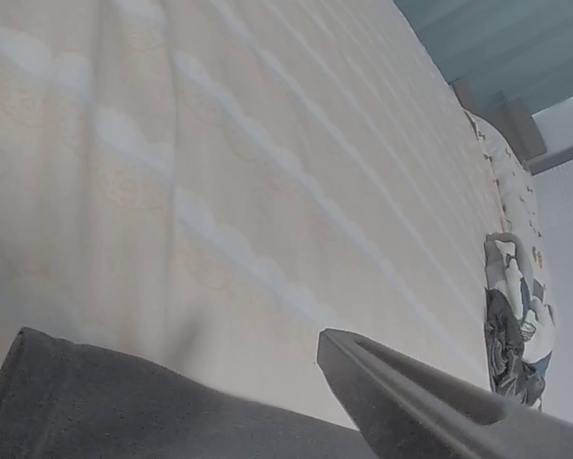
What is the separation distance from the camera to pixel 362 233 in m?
0.301

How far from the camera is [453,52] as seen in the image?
159.5cm

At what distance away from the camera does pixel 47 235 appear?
0.103 meters

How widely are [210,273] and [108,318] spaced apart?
0.054m

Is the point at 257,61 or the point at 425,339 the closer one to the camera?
the point at 257,61

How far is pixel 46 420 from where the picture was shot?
0.089 m

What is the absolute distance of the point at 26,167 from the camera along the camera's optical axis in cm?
10.0

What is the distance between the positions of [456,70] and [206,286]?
6.184 feet

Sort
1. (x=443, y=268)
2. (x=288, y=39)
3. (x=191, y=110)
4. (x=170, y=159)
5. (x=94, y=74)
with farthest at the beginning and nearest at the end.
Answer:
(x=443, y=268)
(x=288, y=39)
(x=191, y=110)
(x=170, y=159)
(x=94, y=74)

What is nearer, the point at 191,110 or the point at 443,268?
the point at 191,110

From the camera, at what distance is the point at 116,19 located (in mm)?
144

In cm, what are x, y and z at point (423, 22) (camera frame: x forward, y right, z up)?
(147.9, 64.0, 82.9)

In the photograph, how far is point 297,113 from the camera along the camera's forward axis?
0.267 m

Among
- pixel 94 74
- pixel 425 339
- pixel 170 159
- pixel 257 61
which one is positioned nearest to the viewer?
pixel 94 74

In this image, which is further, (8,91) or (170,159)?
(170,159)

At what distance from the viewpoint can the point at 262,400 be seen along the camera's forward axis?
173 millimetres

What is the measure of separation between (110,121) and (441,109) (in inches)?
35.26

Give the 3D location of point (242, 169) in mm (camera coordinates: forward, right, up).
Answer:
(197, -23, 31)

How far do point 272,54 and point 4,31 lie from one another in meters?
0.199

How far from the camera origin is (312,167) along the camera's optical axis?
0.261 m

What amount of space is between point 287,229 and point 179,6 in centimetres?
14.6

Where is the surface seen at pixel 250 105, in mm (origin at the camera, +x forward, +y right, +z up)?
(218, -20, 74)

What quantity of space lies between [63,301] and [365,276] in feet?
0.733
